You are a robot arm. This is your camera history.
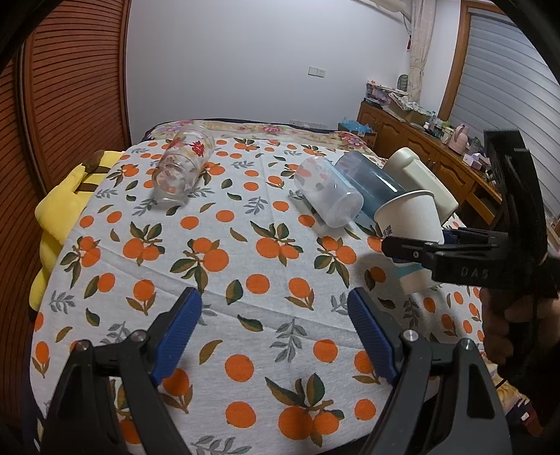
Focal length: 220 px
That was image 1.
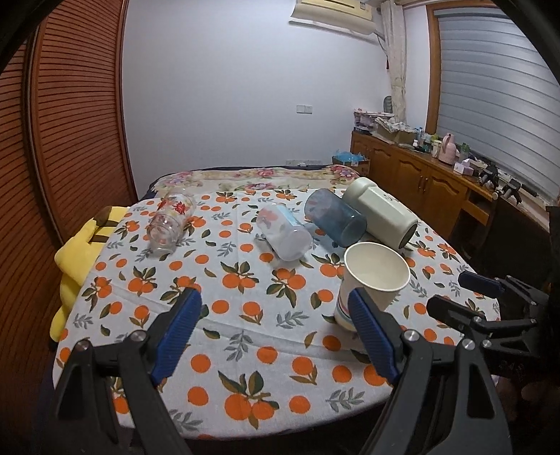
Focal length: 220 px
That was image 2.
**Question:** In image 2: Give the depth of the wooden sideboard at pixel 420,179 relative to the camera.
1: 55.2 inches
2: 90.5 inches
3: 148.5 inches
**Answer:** 1: 55.2 inches

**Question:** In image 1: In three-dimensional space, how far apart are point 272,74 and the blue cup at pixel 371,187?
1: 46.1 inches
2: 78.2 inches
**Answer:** 2: 78.2 inches

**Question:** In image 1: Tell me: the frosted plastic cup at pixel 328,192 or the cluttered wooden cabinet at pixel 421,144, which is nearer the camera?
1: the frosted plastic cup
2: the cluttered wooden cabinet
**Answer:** 1: the frosted plastic cup

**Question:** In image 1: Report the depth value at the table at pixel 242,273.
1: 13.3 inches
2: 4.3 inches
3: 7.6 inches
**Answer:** 3: 7.6 inches

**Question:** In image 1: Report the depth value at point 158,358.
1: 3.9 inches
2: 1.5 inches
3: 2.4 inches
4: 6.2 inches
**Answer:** 3: 2.4 inches

